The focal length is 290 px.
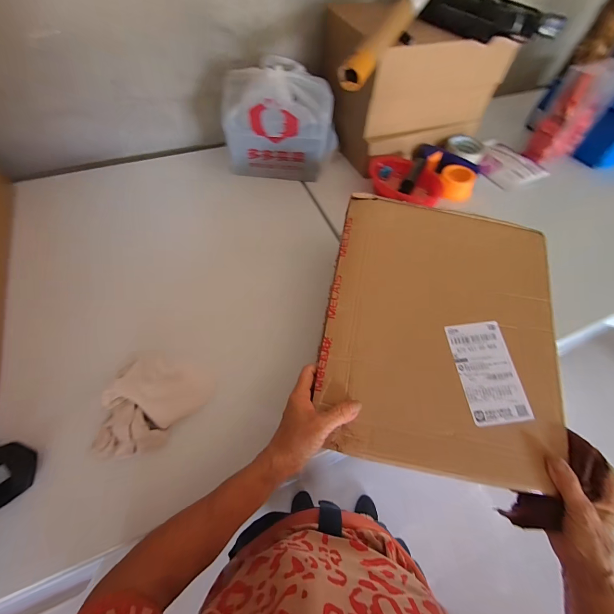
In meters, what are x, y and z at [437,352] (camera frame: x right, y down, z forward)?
(0.175, 0.062, 0.391)

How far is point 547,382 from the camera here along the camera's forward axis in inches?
14.45

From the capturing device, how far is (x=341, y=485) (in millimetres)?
1262

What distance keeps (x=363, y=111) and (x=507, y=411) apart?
60.4 cm

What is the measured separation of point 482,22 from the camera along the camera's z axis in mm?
507

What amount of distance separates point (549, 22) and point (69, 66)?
0.92 meters

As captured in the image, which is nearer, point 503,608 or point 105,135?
point 105,135

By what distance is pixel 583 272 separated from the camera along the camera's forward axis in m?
1.04

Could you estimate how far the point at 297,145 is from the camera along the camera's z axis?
1.971 ft

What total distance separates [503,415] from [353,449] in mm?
194

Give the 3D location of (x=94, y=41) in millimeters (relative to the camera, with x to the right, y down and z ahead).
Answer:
(-403, -503, 552)

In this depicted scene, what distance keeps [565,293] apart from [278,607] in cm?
138.8

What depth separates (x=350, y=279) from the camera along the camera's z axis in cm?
42.1

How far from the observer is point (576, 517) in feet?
1.03

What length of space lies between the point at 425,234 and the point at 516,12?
48.4 centimetres

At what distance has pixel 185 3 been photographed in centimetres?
55.9

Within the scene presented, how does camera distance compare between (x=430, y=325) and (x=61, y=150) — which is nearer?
(x=430, y=325)

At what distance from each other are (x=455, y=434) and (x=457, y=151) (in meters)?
0.65

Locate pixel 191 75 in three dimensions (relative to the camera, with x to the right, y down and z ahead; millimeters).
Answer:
(-256, -512, 643)

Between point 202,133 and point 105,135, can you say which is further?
point 202,133

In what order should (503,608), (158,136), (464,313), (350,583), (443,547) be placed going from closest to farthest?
(350,583) < (464,313) < (158,136) < (503,608) < (443,547)

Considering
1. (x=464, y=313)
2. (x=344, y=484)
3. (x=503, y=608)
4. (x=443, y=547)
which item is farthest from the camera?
(x=344, y=484)

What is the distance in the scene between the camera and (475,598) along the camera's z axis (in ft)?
3.16
